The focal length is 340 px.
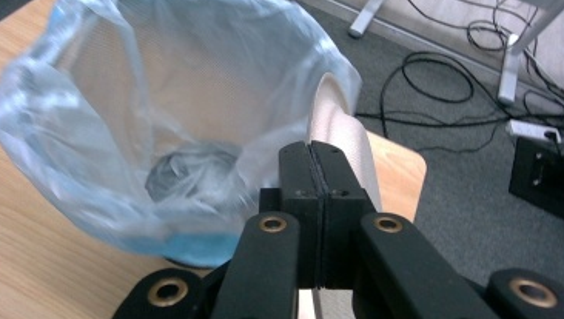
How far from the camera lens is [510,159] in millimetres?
1337

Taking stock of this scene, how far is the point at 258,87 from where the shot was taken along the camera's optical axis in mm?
379

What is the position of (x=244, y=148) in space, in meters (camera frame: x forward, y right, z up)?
(0.453, -0.051, 0.015)

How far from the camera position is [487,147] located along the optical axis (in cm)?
135.1

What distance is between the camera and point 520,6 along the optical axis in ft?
6.030

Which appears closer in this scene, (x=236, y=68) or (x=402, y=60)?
(x=236, y=68)

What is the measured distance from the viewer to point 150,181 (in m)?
0.460

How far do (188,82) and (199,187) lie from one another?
0.150 meters

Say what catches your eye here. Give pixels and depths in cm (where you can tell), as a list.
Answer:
- liner (144, 97): 37.4 cm
- disc (345, 144)

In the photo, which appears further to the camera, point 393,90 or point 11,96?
point 393,90

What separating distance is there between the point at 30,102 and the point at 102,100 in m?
0.100

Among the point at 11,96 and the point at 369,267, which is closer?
the point at 369,267

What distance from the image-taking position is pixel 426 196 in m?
1.211

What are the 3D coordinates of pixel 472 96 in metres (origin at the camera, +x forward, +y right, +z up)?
(1.478, 0.843, 0.281)

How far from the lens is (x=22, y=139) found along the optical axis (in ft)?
0.669

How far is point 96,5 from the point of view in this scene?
0.274 metres

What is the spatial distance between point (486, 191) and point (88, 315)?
1309 millimetres

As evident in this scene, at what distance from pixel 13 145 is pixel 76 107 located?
0.199ft
